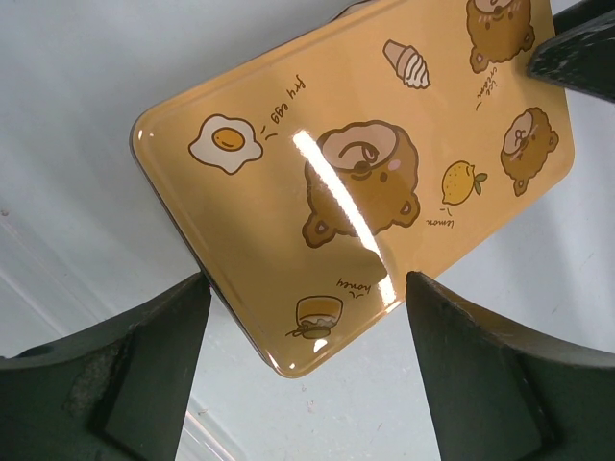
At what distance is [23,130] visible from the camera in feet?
0.46

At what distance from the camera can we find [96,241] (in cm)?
15.7

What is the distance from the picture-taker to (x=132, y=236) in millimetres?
163

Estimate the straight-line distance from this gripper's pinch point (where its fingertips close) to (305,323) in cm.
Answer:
1.8

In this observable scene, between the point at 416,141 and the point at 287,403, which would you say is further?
the point at 287,403

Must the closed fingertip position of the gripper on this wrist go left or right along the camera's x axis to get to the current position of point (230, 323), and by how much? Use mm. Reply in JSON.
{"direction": "left", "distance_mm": 39}

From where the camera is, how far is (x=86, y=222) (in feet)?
0.51

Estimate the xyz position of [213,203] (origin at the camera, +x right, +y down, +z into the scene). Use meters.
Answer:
(-0.032, -0.010, 0.125)

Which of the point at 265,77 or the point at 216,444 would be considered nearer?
the point at 265,77

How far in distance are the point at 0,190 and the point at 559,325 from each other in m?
0.40

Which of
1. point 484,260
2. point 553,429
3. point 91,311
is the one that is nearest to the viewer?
point 553,429

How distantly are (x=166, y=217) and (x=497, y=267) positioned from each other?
23.4 centimetres

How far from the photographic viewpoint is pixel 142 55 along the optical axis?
0.498ft

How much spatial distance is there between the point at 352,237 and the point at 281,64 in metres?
0.07

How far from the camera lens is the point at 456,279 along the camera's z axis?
0.854ft

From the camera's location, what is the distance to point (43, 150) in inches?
5.64

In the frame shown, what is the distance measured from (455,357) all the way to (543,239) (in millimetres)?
250

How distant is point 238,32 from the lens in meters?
0.17

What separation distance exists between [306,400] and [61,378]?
0.596 feet

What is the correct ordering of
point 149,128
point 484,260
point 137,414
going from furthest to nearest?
point 484,260
point 149,128
point 137,414

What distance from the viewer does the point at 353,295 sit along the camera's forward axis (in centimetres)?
15.7

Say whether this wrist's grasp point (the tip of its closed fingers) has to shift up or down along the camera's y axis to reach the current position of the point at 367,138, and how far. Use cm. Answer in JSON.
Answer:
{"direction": "up", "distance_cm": 5.4}

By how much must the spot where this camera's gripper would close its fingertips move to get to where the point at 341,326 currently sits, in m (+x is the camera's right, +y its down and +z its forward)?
(0.015, 0.021, 0.008)

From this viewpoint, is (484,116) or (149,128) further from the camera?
(484,116)

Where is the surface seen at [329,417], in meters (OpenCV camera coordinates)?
(0.011, 0.115, 0.233)

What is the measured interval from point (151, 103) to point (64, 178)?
0.05m

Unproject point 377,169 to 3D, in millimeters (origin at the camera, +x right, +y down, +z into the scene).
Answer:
(26, -25, 149)
